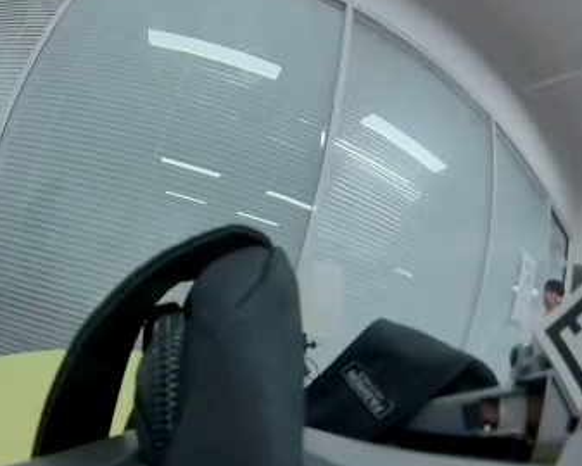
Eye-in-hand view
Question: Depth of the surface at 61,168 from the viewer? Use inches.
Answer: 23.6

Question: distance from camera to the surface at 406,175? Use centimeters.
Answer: 116.1

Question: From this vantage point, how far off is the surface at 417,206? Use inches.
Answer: 46.1

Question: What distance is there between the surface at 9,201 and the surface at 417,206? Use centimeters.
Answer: 153.0

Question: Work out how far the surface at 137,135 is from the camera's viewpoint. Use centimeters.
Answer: 71.3

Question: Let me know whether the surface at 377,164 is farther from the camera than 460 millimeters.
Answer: Yes.

